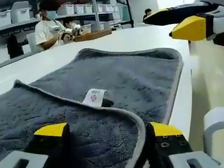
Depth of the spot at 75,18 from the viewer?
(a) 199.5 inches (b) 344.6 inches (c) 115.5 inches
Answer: (c) 115.5 inches
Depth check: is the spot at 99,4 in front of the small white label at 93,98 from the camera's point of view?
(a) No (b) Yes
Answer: (a) No
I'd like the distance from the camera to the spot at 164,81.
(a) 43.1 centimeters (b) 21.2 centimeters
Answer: (b) 21.2 centimeters
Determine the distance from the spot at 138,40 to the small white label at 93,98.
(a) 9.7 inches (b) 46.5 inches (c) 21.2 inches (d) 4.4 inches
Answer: (c) 21.2 inches
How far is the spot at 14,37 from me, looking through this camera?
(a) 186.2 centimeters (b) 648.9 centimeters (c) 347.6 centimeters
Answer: (a) 186.2 centimeters
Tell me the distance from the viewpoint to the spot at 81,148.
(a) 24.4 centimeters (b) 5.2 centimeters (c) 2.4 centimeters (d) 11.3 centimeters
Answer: (d) 11.3 centimeters
